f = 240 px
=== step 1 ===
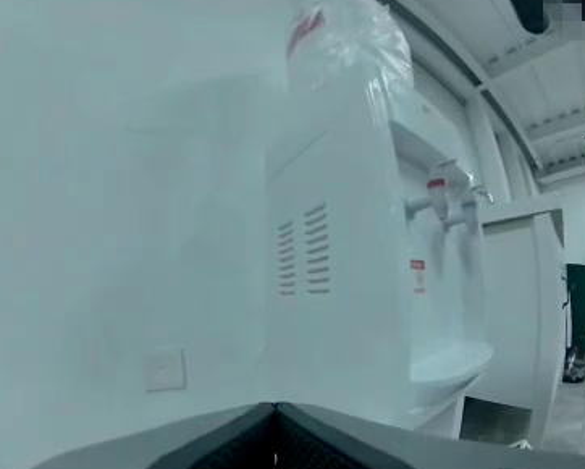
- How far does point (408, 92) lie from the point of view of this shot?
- 32.7 cm.
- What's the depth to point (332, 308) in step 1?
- 29.5 cm.
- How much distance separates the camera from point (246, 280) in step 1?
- 55.4 cm.
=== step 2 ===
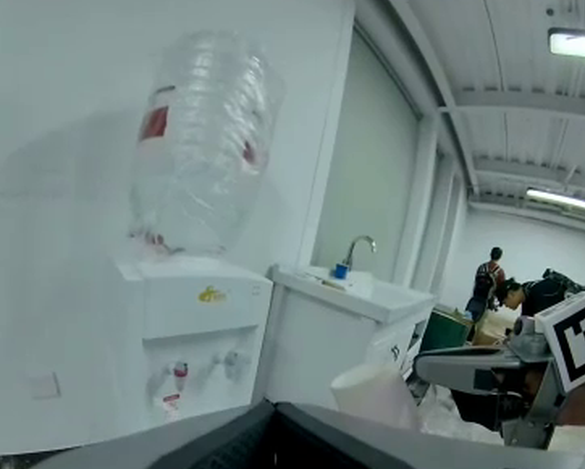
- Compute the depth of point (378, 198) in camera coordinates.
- 202.9 cm.
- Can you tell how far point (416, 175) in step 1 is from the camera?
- 34.4 cm.
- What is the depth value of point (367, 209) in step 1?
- 26.9 cm.
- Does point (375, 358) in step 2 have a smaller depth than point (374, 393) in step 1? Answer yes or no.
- No.
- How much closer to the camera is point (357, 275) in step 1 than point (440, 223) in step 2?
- 288.5 cm.
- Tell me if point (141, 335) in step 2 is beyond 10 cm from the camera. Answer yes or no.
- Yes.
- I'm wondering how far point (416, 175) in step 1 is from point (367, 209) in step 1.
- 13.7 cm.
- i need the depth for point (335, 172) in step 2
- 152.0 cm.
